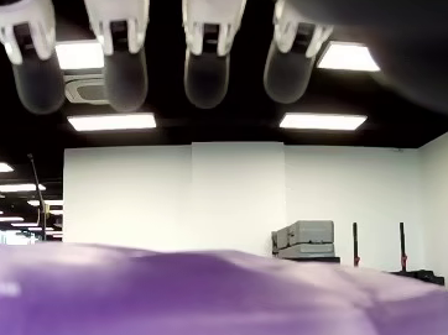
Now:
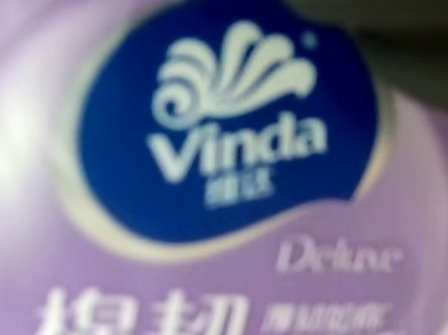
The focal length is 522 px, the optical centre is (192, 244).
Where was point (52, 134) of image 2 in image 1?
out of view
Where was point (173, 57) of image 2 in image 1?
out of view
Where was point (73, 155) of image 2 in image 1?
out of view
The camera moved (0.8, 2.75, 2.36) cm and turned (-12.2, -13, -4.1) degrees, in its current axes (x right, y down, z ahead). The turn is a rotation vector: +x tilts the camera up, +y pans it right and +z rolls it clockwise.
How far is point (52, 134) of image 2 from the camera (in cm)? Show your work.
Same point in image 1: out of view, so can't triangulate
Depth ~ 4.2 cm
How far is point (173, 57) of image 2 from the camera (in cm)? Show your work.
Same point in image 1: out of view, so can't triangulate
Depth ~ 4.2 cm
